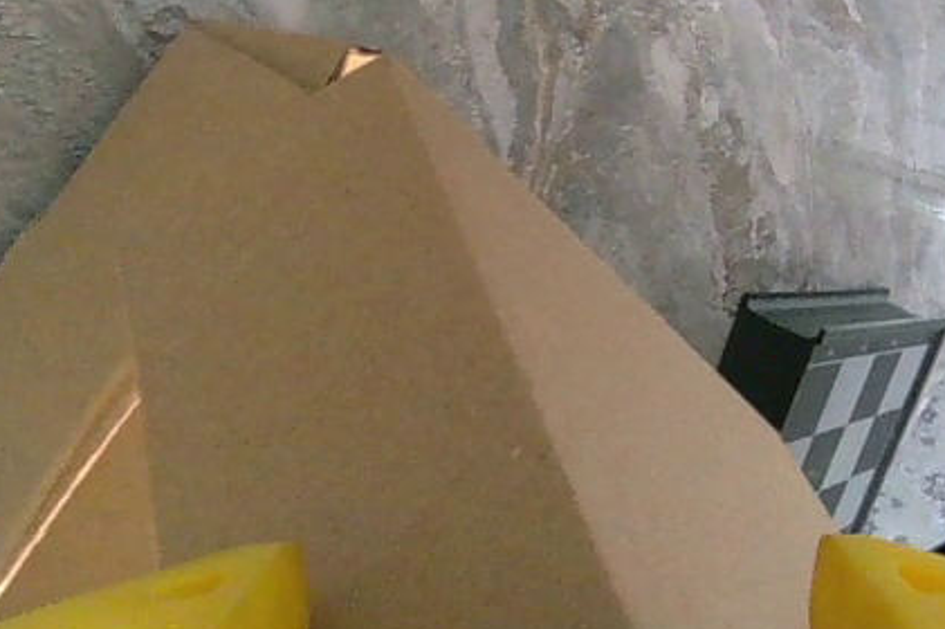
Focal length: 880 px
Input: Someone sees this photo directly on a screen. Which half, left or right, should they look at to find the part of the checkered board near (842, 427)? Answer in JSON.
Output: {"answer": "right"}
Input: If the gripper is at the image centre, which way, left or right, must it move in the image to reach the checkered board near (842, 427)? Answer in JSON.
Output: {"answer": "right"}
